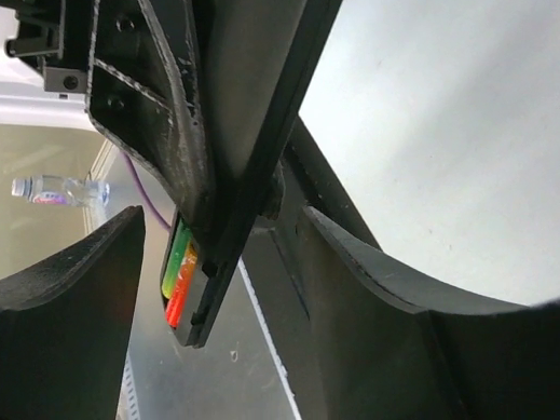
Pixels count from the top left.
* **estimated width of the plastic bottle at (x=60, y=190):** 5.5 cm
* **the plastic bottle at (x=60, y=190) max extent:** 19.1 cm
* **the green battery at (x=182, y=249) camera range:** 15.1 cm
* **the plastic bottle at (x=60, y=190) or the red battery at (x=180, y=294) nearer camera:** The red battery
